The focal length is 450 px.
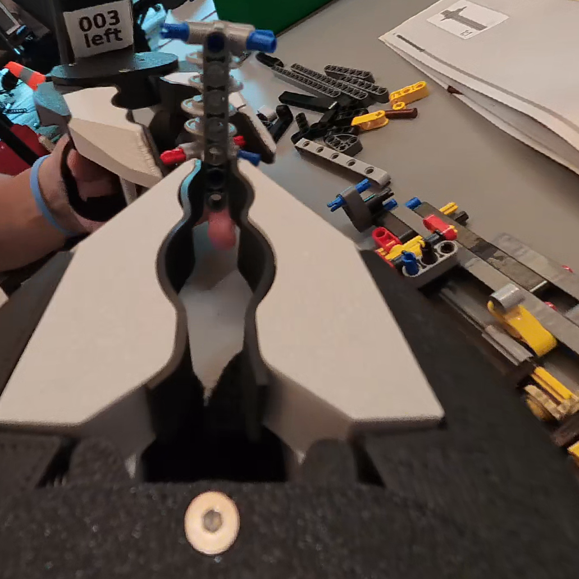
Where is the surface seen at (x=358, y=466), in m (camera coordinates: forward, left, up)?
(0.068, -0.008, -0.023)

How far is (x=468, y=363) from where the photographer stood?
8.0cm

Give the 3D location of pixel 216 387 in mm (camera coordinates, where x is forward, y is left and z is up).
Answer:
(230, 38, -46)

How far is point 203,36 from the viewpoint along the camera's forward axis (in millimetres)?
120

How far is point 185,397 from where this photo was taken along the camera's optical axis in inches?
9.07

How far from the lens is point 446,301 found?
0.197 meters

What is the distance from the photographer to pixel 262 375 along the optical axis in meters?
0.074

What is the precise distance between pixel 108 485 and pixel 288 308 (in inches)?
1.62

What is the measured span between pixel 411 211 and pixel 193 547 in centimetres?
20.1

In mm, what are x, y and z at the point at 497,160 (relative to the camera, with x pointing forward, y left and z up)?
(236, -101, 67)

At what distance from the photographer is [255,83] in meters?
0.421

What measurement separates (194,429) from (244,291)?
80 millimetres

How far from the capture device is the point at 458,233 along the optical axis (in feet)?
0.698

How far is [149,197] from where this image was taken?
0.107 meters

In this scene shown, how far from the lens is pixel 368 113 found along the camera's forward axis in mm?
297
